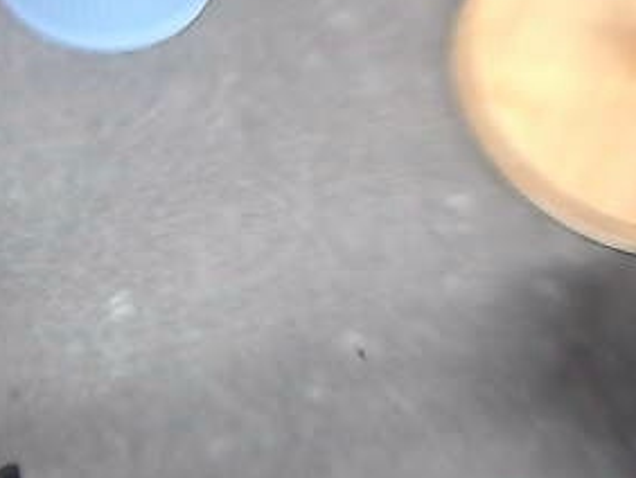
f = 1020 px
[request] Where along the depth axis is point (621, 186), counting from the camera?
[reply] 36.5 cm
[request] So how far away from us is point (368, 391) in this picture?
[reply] 33.5 cm
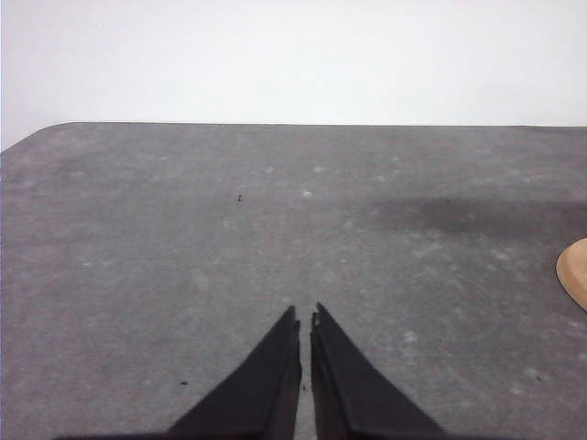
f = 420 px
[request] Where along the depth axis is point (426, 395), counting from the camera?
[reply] 25.1 cm
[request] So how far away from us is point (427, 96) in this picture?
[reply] 70.2 cm
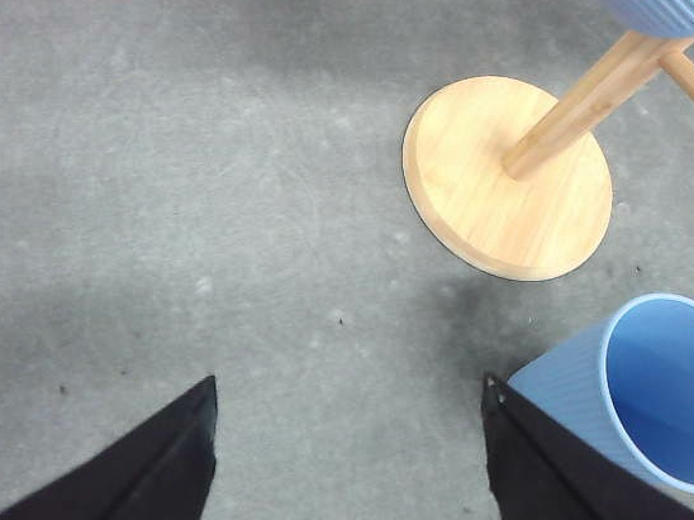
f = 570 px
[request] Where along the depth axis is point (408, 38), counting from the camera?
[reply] 42.4 cm
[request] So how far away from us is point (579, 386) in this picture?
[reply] 25.5 cm
